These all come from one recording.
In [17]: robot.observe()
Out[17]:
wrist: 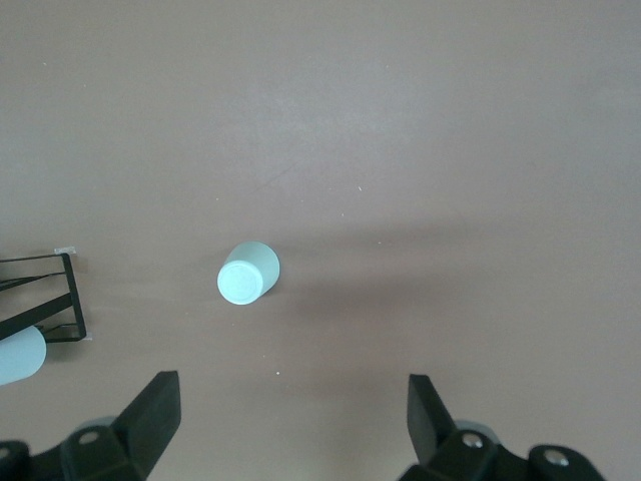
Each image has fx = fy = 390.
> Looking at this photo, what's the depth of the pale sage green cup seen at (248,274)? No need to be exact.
From the viewpoint of this photo, the pale sage green cup seen at (248,274) is 47 cm away.
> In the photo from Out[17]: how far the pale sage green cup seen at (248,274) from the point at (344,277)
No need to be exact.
The Euclidean distance from the pale sage green cup seen at (248,274) to the point at (344,277) measures 15 cm.
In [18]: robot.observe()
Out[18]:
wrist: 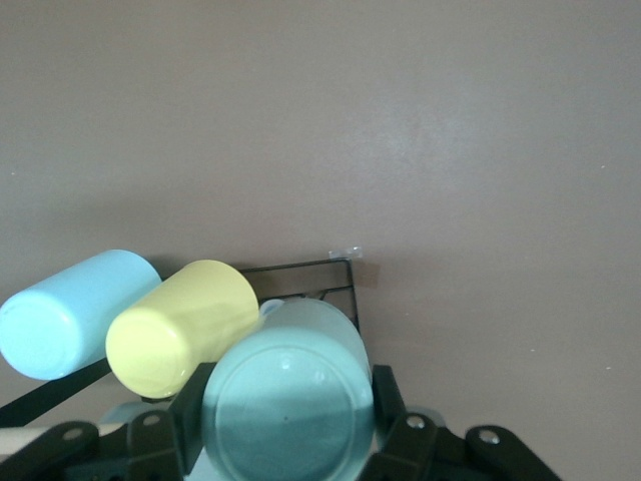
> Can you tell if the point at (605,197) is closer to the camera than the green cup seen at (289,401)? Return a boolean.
false
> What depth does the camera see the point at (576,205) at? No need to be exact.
The distance between the camera and the point at (576,205) comes out to 34 cm.
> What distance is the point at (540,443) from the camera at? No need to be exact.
Relative to the camera, the point at (540,443) sits at a depth of 37 cm.
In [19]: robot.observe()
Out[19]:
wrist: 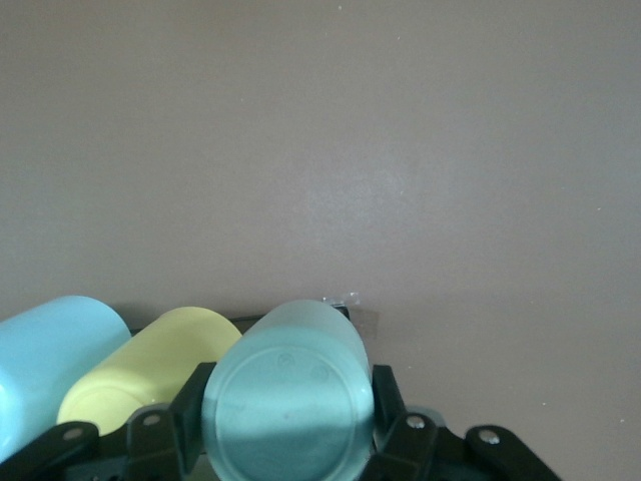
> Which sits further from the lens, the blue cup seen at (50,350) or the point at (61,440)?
In terms of distance to the camera, between the point at (61,440) and the blue cup seen at (50,350) the larger belongs to the blue cup seen at (50,350).
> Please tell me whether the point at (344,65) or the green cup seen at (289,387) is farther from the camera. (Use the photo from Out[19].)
Comparing the green cup seen at (289,387) and the point at (344,65), the more distant object is the point at (344,65).
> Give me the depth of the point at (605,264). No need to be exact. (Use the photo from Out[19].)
Relative to the camera, the point at (605,264) sits at a depth of 34 cm.
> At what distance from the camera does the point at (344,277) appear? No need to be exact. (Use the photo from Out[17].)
From the lens, the point at (344,277) is about 56 cm away.
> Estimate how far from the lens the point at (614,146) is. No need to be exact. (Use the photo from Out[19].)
The distance from the camera to the point at (614,146) is 34 cm.
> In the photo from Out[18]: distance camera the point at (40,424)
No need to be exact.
The point at (40,424) is at a depth of 42 cm.
